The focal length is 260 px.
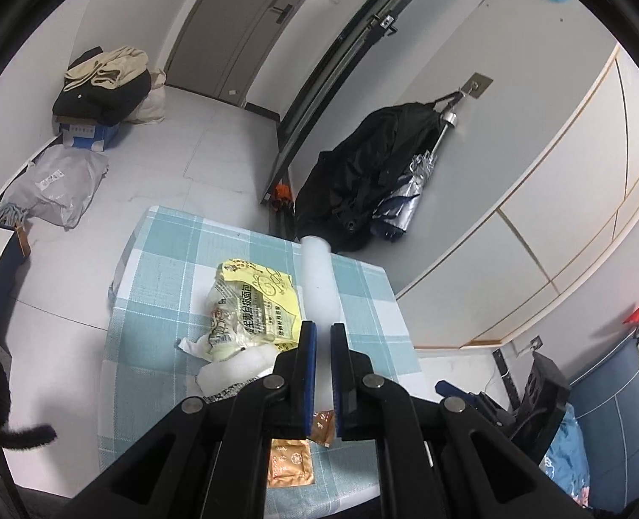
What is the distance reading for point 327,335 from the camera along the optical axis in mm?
116

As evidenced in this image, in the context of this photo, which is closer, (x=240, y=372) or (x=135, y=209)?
(x=240, y=372)

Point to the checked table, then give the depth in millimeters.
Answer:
(161, 249), 279 millimeters

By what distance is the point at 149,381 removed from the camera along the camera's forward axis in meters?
0.183

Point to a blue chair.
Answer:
(610, 419)

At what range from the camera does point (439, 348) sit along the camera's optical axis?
3.335 ft

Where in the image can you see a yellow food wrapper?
(254,304)

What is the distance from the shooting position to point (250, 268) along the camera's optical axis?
1.040 ft

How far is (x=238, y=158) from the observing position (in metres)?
1.382

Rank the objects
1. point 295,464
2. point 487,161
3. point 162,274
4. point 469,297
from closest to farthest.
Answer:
1. point 295,464
2. point 162,274
3. point 487,161
4. point 469,297

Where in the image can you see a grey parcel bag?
(54, 190)

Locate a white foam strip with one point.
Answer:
[320,277]

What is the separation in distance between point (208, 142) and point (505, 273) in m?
1.569

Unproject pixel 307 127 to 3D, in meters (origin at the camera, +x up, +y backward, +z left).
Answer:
(0.516, -0.927, 0.046)

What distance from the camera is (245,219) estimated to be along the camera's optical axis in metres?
1.066

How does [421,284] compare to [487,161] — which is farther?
[421,284]

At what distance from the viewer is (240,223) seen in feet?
3.393

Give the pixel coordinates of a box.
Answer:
[87,136]

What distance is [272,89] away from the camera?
6.470 feet

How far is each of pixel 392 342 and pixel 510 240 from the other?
39.0 cm

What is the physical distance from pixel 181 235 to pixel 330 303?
26.6 cm

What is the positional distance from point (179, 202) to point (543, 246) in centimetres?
127.6

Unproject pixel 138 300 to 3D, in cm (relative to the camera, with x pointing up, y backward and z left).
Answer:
(-4.1, -22.5, 19.1)
